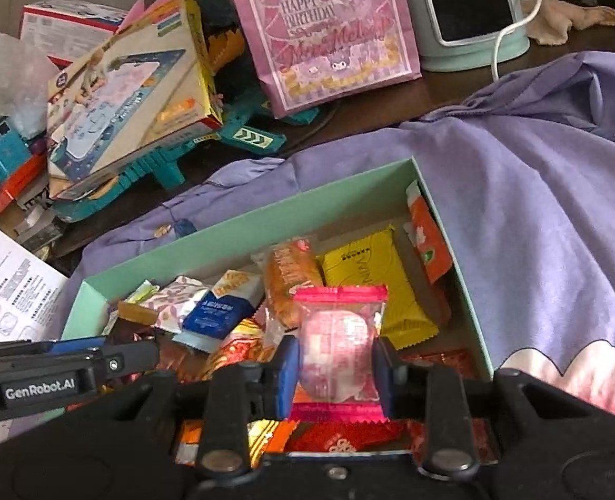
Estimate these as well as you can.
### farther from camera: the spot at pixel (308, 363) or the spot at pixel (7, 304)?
The spot at pixel (7, 304) is the more distant one.

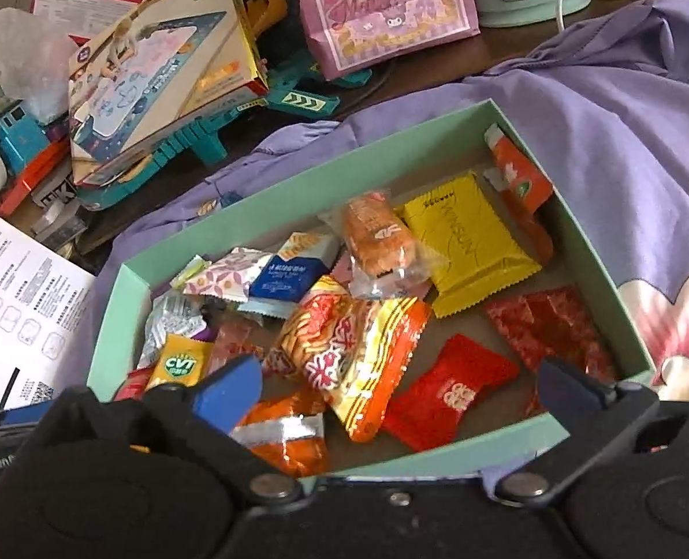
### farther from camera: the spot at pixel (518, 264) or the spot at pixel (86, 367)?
The spot at pixel (86, 367) is the more distant one.

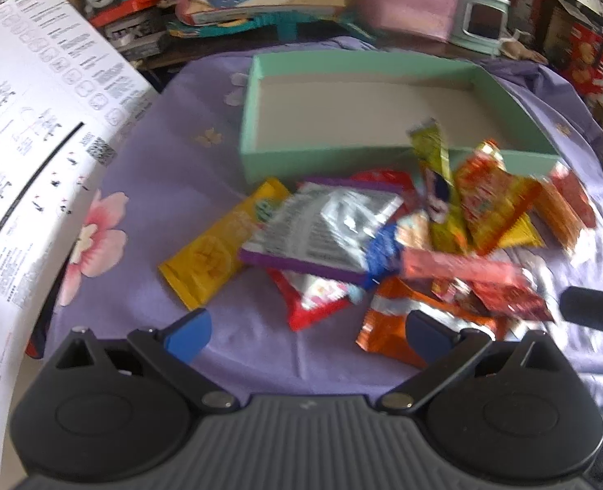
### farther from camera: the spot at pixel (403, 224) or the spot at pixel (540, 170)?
The spot at pixel (540, 170) is the more distant one.

